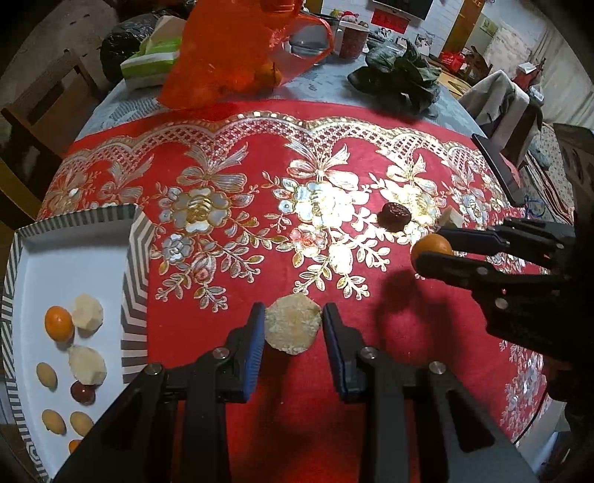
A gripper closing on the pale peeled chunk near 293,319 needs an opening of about 2.8 cm.
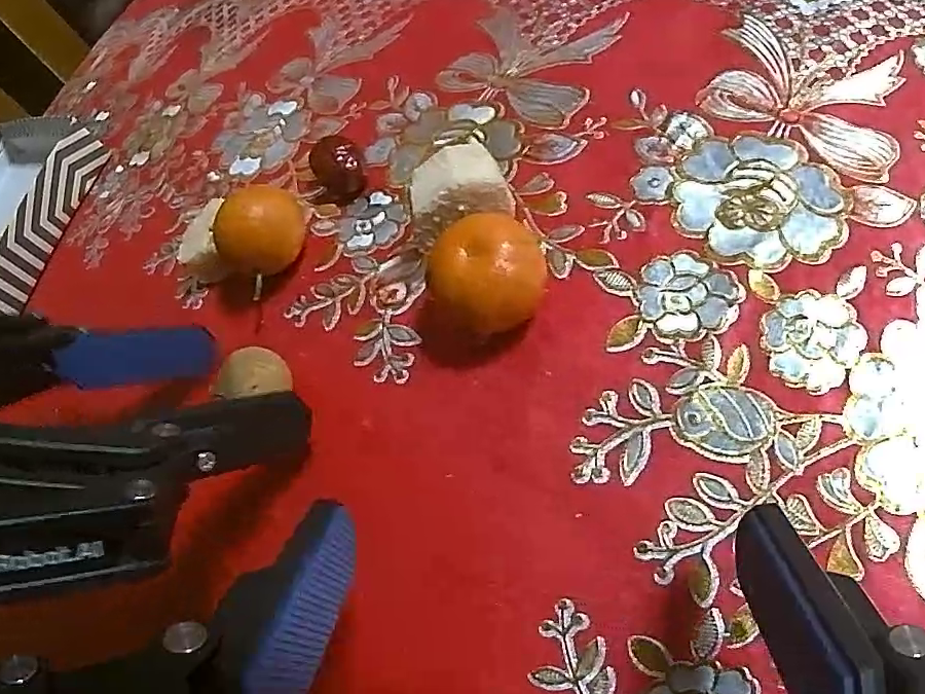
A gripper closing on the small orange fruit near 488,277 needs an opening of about 3.2 cm.
